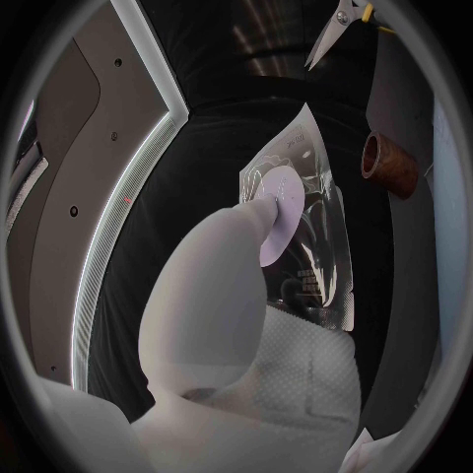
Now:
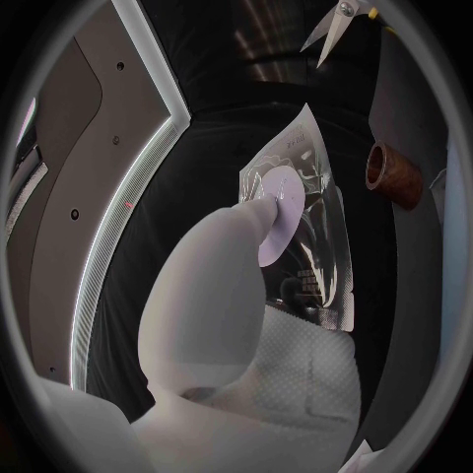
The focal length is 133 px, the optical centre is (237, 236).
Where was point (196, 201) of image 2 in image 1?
[195, 195]
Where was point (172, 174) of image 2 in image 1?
[171, 169]
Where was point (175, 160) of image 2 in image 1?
[174, 155]
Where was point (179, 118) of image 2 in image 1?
[178, 113]
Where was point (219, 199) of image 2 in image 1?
[218, 195]
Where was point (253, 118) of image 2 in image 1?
[252, 113]
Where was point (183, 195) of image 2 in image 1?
[182, 190]
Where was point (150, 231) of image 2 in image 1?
[149, 226]
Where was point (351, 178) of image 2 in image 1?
[349, 173]
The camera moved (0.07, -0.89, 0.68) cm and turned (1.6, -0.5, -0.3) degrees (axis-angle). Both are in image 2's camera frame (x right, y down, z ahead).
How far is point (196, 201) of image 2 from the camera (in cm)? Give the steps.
In image 1: (195, 195)
Lens distortion: too large to triangulate
Depth by eye ~ 82.4 cm
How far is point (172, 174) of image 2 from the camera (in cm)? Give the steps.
In image 1: (171, 169)
Lens distortion: too large to triangulate
Depth by eye ~ 103.4 cm
